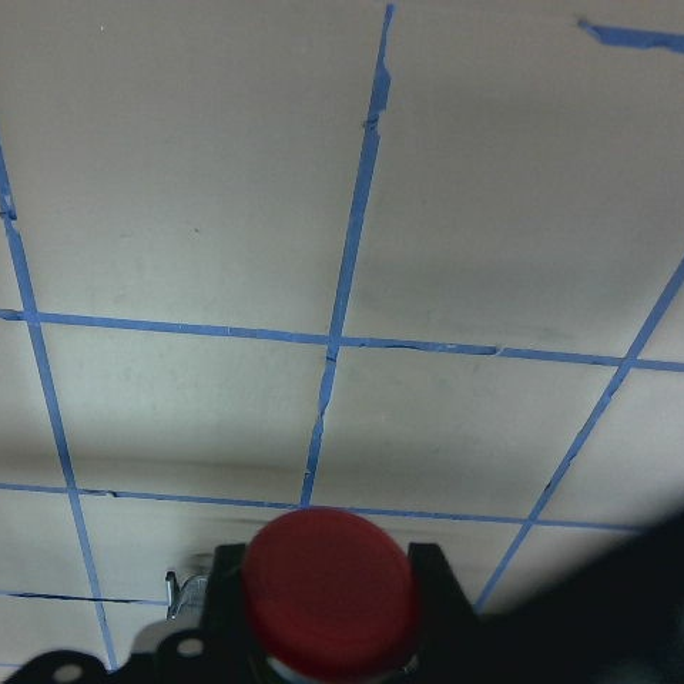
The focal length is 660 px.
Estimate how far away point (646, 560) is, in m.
0.738
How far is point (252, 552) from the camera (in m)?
0.130
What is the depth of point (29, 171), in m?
0.431
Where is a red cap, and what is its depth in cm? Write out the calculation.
Position in the image: (329, 587)
Edges: (247, 605), (415, 583)
Apparent size = sqrt((415 - 247)^2 + (605 - 583)^2) = 169 px
True size ≈ 3.3 cm
Depth = focal length * true size / apparent size = 660 * 3.3 / 169 = 12.9 cm
